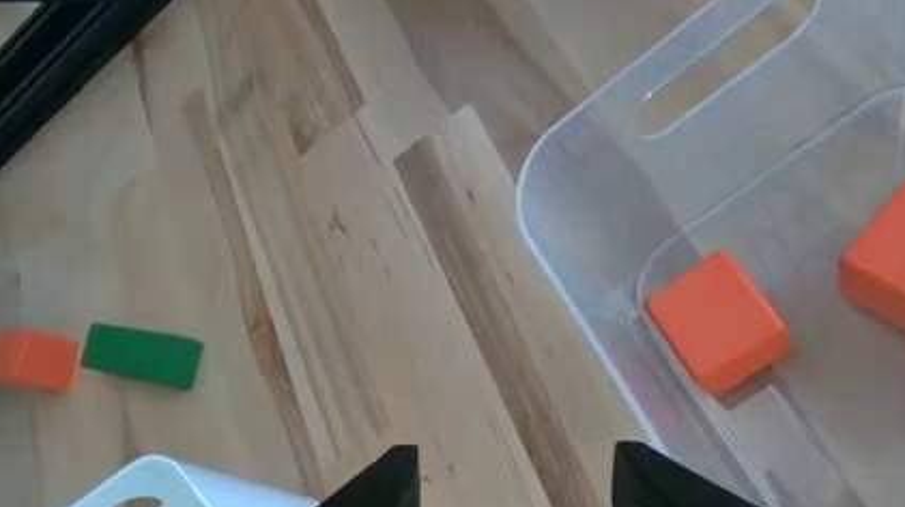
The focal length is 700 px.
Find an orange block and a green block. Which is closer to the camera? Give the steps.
Orange block: at (719, 325), depth ≈ 20.3 cm
Green block: at (136, 353), depth ≈ 36.3 cm
Depths: 20.3 < 36.3
Closer to the camera: orange block
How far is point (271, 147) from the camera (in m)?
0.366
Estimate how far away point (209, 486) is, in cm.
23.2
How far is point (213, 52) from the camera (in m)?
0.410
